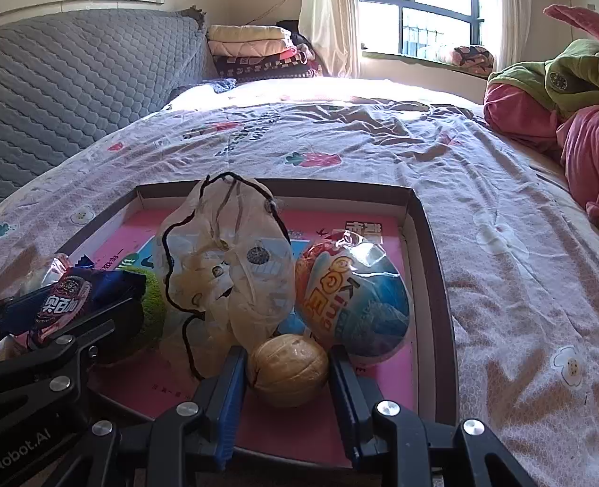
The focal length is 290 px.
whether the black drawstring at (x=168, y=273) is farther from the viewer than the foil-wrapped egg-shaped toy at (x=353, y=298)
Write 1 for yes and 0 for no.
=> 1
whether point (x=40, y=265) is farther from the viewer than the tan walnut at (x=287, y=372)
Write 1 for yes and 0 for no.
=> 1
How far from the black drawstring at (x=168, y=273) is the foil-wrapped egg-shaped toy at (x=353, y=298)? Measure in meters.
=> About 0.092 meters
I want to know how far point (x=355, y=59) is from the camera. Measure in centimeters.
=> About 212.3 centimeters
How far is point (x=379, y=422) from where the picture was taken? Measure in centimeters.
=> About 6.6 centimeters
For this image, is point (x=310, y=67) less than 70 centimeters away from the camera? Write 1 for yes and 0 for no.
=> 0
